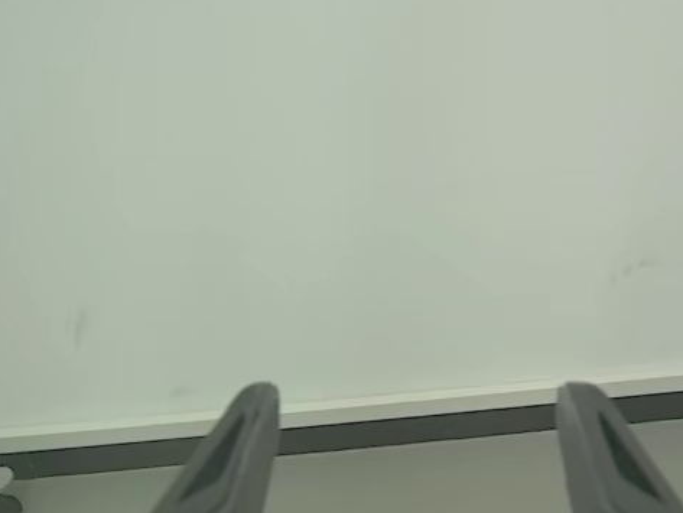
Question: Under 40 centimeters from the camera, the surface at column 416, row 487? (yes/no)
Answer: No

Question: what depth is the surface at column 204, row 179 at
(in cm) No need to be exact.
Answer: Its depth is about 68 centimeters.

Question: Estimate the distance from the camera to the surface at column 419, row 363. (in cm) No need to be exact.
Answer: Estimated at 76 centimeters.

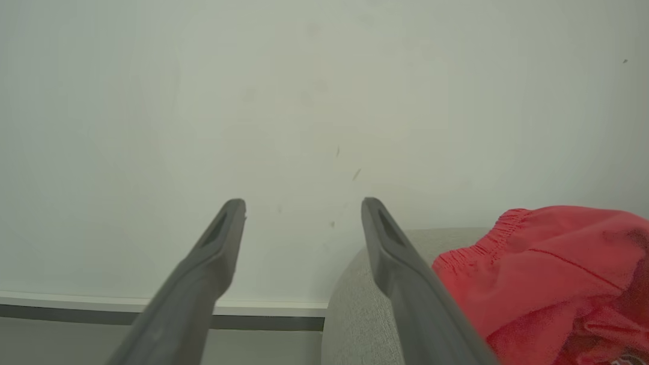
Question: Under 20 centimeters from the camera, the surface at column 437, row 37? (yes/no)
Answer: No

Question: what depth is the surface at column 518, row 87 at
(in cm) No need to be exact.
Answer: Its depth is about 43 centimeters.

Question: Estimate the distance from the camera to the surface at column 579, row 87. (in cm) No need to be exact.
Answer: Estimated at 43 centimeters.

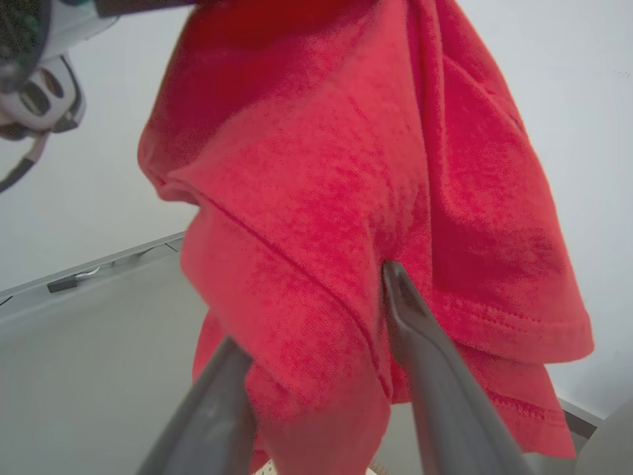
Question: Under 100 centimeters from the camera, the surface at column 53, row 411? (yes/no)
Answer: Yes

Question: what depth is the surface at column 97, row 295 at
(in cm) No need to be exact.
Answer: Its depth is about 89 centimeters.

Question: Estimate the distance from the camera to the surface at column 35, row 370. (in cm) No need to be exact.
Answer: Estimated at 67 centimeters.

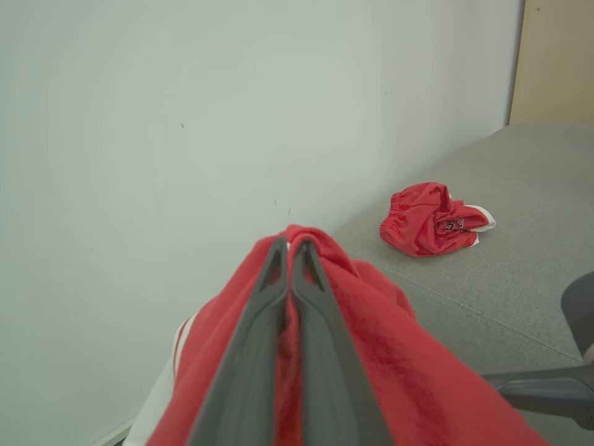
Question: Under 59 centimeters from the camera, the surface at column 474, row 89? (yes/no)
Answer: No

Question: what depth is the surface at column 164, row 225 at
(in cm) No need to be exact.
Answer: Its depth is about 55 centimeters.

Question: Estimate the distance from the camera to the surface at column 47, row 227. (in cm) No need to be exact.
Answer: Estimated at 44 centimeters.

